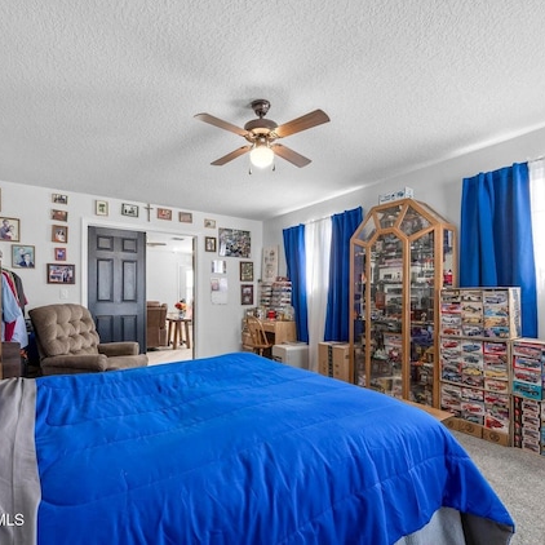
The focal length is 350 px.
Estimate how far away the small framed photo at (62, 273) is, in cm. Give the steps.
Opposite edges: (46, 273), (75, 273)
Real span ≈ 36.0 cm
Span in the image = 75 − 46 = 29 px
Depth = focal length × real span ÷ span in the image = 350 × 36.0 ÷ 29 = 434.5 cm
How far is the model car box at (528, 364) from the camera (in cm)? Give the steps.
Opposite edges: (512, 362), (541, 365)
Real span ≈ 21.9 cm
Span in the image = √((541 − 512)² + (365 − 362)²) = 29 px
Depth = focal length × real span ÷ span in the image = 350 × 21.9 ÷ 29 = 264.3 cm
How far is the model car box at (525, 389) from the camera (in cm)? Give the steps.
Opposite edges: (512, 387), (542, 393)
Real span ≈ 22.7 cm
Span in the image = √((542 − 512)² + (393 − 387)²) = 31 px
Depth = focal length × real span ÷ span in the image = 350 × 22.7 ÷ 31 = 256.3 cm
